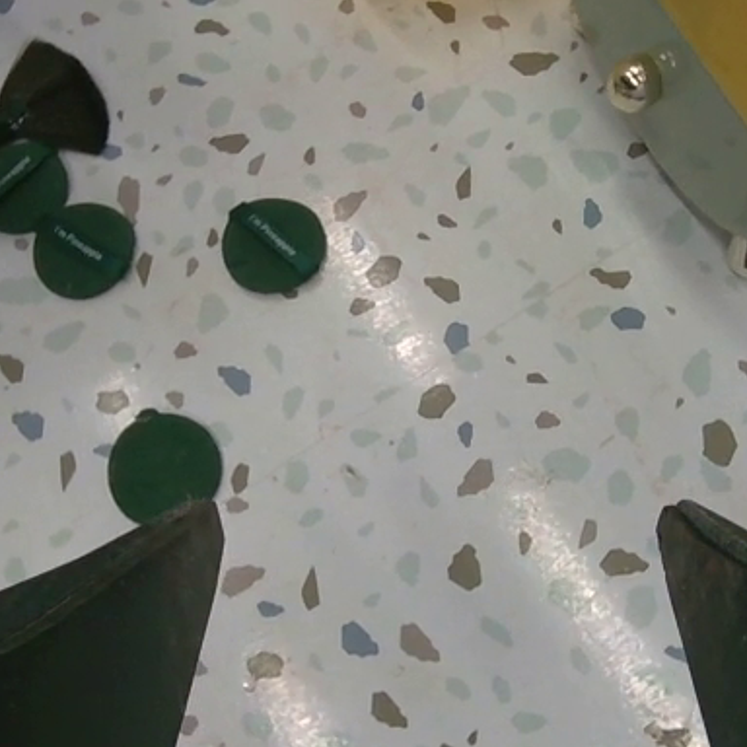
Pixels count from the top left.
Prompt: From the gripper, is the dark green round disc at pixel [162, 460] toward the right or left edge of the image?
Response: left

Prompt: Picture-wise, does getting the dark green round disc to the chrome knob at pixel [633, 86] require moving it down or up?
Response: up

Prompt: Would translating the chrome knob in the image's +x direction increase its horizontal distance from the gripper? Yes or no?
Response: yes

